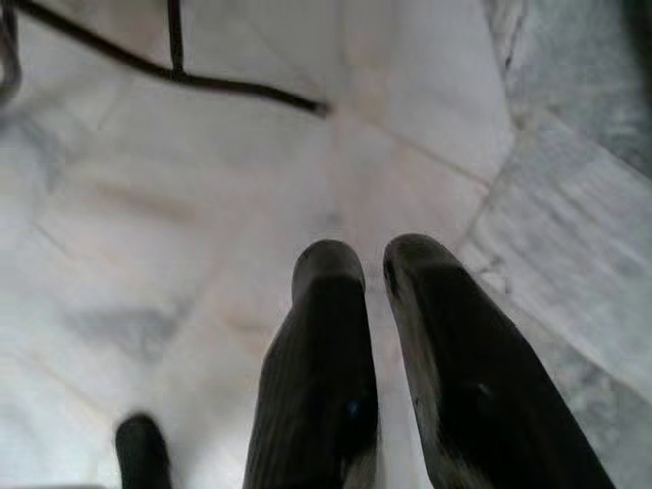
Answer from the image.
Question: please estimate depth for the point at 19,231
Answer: 71 centimeters.

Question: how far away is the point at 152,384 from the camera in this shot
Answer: 67 centimeters.

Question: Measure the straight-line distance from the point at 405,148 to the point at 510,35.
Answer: 28 centimeters.

